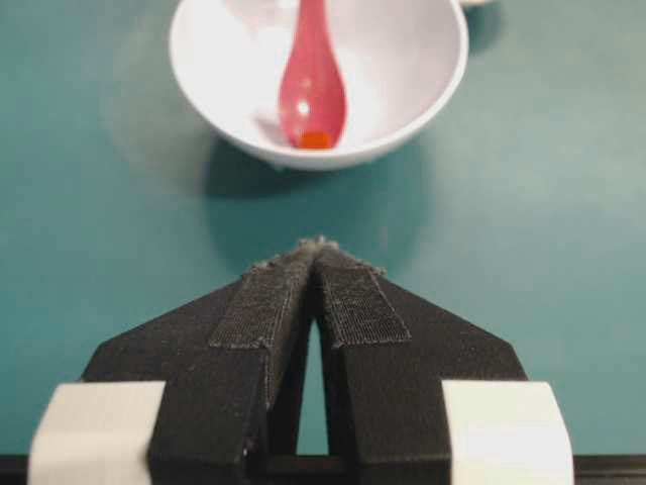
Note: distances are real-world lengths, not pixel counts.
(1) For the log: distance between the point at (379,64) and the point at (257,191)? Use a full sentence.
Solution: Taking depth into account, the point at (379,64) and the point at (257,191) are 96 mm apart.
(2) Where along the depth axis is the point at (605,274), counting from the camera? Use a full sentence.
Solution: The photo places the point at (605,274) at a depth of 303 mm.
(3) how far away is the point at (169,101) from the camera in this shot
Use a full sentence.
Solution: The point at (169,101) appears at a camera distance of 351 mm.
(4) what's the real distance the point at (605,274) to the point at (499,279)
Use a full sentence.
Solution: A string stretched from the point at (605,274) to the point at (499,279) would measure 51 mm.
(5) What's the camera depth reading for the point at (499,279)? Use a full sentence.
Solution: The z-distance from the camera to the point at (499,279) is 302 mm.
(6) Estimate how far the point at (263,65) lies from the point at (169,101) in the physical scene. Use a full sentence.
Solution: The straight-line distance between the point at (169,101) and the point at (263,65) is 56 mm.
